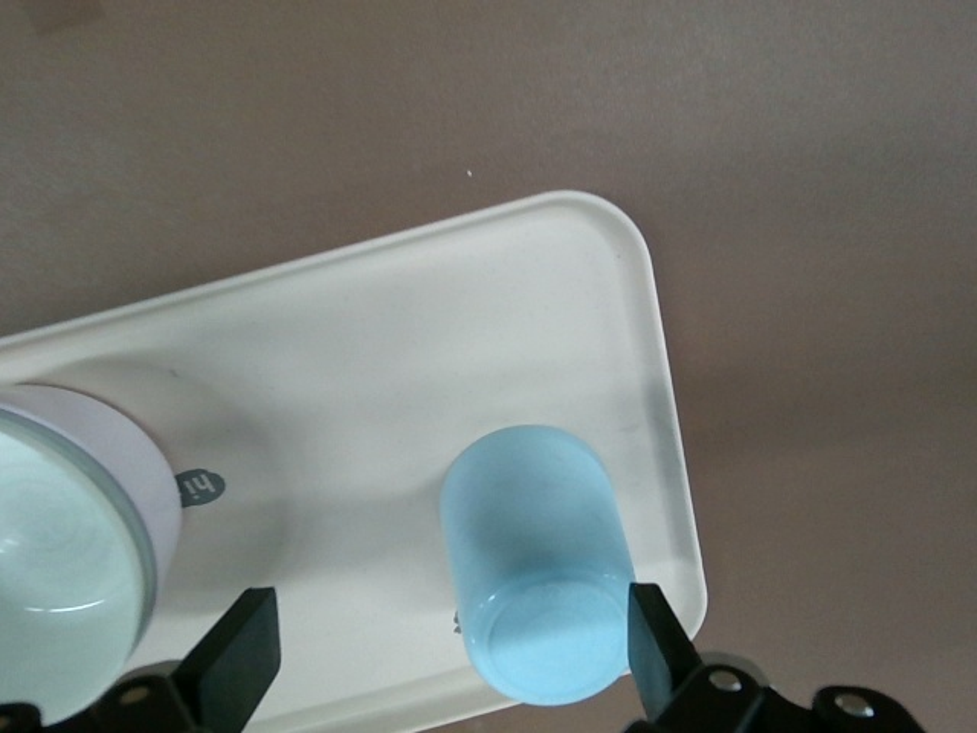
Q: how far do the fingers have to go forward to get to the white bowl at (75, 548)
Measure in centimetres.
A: 6.5 centimetres.
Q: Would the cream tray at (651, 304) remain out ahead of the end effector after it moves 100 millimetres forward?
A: No.
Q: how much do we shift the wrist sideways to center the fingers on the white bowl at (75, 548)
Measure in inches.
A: 6.1 inches left.
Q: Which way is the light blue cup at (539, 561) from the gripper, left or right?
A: Right.
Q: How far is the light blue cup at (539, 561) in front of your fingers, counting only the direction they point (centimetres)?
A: 1.0 centimetres.
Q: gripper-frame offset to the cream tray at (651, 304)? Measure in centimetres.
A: 7.3 centimetres right, 8.3 centimetres up, 8.0 centimetres forward.
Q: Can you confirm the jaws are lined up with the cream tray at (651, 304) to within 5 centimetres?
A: No.
